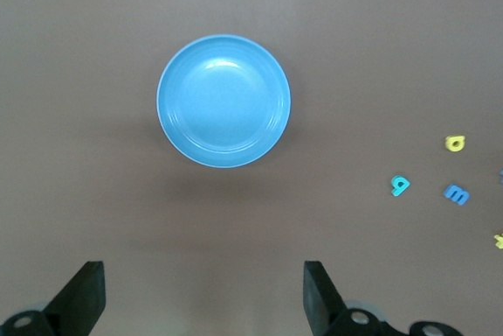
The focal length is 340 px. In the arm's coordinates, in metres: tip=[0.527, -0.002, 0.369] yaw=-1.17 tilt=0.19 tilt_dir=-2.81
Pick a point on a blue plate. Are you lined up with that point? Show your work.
Blue plate: at (224, 101)
Going straight down, the gripper lands at: (222, 113)
Gap right in the image ≈ 0.003 m
Gap up in the image ≈ 0.017 m
Image right, in the arm's axes = (cos(yaw), sin(yaw)) = (cos(-1.17), sin(-1.17)) = (0.390, -0.921)
Image up, in the arm's axes = (-sin(yaw), cos(yaw)) = (0.921, 0.390)
Move = gap right · image right + gap up · image up = 0.003 · (0.390, -0.921) + 0.017 · (0.921, 0.390) = (0.017, 0.004) m
Target = tip + move = (0.527, -0.002) + (0.017, 0.004) = (0.544, 0.002) m
Length of the move = √(0.017² + 0.004²) = 0.017 m
Lined up (within 0.02 m)? 0.017 < 0.02, so yes
